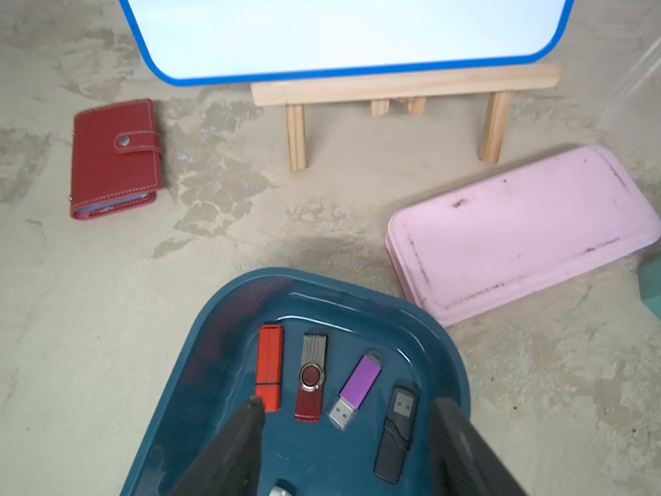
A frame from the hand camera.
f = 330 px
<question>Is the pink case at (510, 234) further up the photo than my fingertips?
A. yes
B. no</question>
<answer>A</answer>
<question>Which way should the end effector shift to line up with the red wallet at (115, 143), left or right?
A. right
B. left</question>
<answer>B</answer>
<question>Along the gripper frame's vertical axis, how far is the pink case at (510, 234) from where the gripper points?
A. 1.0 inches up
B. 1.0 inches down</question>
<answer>B</answer>
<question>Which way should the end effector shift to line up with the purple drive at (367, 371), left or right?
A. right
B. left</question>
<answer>A</answer>
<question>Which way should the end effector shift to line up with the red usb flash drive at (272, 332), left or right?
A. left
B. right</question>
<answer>A</answer>
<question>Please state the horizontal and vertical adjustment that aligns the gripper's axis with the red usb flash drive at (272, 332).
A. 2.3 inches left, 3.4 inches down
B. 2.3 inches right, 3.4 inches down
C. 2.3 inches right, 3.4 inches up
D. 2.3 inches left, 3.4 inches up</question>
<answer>A</answer>
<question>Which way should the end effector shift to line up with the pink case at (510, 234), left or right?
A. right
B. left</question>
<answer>A</answer>
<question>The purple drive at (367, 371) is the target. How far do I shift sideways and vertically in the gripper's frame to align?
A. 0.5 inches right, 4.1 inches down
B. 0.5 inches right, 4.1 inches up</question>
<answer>A</answer>
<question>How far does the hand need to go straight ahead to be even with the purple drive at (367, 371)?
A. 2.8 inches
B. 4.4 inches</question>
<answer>B</answer>
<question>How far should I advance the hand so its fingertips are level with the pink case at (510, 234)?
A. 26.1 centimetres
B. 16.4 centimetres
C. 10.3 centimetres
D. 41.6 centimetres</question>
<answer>B</answer>
